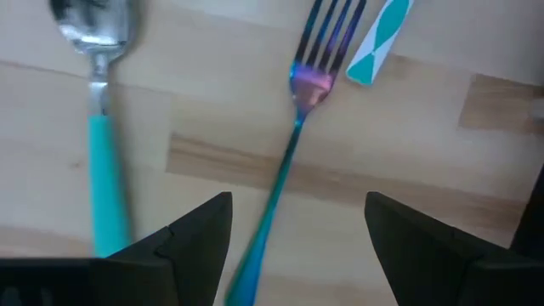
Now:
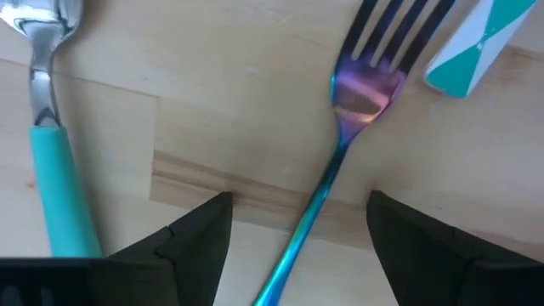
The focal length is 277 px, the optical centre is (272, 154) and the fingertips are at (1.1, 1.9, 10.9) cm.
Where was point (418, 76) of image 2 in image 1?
[343, 74]
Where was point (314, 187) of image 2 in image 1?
[282, 154]
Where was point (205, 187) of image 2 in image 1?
[206, 158]
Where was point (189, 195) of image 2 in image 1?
[195, 166]
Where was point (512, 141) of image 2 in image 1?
[408, 116]
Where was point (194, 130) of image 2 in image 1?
[199, 116]
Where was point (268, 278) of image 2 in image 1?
[252, 240]
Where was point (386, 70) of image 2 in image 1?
[323, 70]
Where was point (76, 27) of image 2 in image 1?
[125, 47]
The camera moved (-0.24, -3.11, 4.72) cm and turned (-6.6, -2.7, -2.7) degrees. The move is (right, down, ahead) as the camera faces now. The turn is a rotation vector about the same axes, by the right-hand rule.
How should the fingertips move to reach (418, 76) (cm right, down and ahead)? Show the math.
Same point in image 1: (343, 74)
Lens distortion: small
With the camera's turn undone = (343, 74) rotated by (6.6, 2.7, 2.7) degrees = (365, 41)
Shift in x = 365 - 418 = -53 px
Pixels from centre = 365 - 272 = 93 px
Depth = (focal length × move right - pixels from centre × move ahead) / shift = (277 × (-0.24) - 93 × 4.72) / (-53) = (-66.48 - 438.96) / (-53) = -505.44 / (-53) = 9.5 cm
Right of the camera = (x - centre x) × depth / focal length = (418 - 272) × 9.5 / 277 = 5.0 cm
Down from the camera = (y - centre y) × depth / focal length = (76 - 154) × 9.5 / 277 = -2.7 cm
Offset = (right, down, depth) - fingertips = (5.0, -2.7, 9.5) - (1.1, 1.9, 10.9) = (3.9, -4.6, -1.4) cm
Between the fingers? no
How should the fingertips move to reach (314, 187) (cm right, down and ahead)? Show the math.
Same point in image 1: (282, 154)
Lens distortion: small
With the camera's turn undone = (282, 154) rotated by (6.6, 2.7, 2.7) degrees = (296, 123)
Shift in y = 123 - 187 = -64 px
Pixels from centre = 123 - 154 = -31 px
Depth = (focal length × move down - pixels from centre × move ahead) / shift = (277 × (-3.11) - (-31) × 4.72) / (-64) = (-861.47 - (-146.32)) / (-64) = -715.15 / (-64) = 11.2 cm
Right of the camera = (x - centre x) × depth / focal length = (314 - 272) × 11.2 / 277 = 1.7 cm
Down from the camera = (y - centre y) × depth / focal length = (187 - 154) × 11.2 / 277 = 1.3 cm
Offset = (right, down, depth) - fingertips = (1.7, 1.3, 11.2) - (1.1, 1.9, 10.9) = (0.6, -0.6, 0.3) cm
Between the fingers? yes
